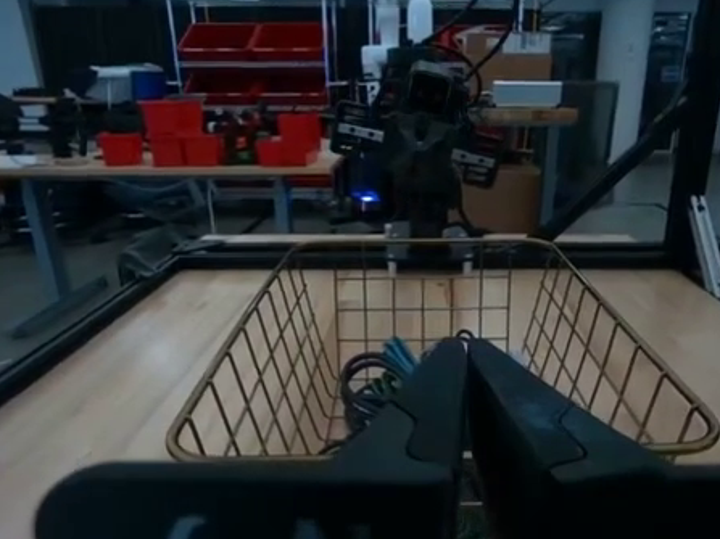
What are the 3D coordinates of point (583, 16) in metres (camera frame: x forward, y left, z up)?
(4.496, -2.018, 2.287)

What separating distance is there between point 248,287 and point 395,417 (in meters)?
0.665

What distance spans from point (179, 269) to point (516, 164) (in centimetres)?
210.6

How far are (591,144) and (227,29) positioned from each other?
10.253 feet

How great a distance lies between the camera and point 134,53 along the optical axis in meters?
4.693

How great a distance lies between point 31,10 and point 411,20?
3829 millimetres

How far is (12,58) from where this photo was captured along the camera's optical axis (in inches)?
180.98

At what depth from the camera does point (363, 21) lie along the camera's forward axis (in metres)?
4.342

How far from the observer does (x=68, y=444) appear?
1.370 ft

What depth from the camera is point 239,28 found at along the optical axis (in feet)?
14.596

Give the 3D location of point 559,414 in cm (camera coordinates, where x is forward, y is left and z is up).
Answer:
(6.8, -2.7, -2.0)

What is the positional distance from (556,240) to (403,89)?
38.5 cm

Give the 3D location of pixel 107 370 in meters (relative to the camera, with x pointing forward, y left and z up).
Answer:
(0.522, 0.236, -0.096)

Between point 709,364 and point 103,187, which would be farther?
point 103,187

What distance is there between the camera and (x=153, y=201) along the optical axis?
150.95 inches

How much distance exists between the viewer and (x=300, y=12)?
455.1cm

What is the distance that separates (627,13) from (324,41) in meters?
2.689

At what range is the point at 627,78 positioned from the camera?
4523 mm

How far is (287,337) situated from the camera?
56.3cm

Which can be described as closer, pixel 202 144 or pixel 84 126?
pixel 202 144

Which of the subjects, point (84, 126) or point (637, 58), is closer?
point (84, 126)

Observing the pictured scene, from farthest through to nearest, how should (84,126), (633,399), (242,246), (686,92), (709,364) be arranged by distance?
(84,126)
(242,246)
(686,92)
(709,364)
(633,399)

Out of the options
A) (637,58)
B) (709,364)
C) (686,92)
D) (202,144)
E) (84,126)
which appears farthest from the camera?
(637,58)
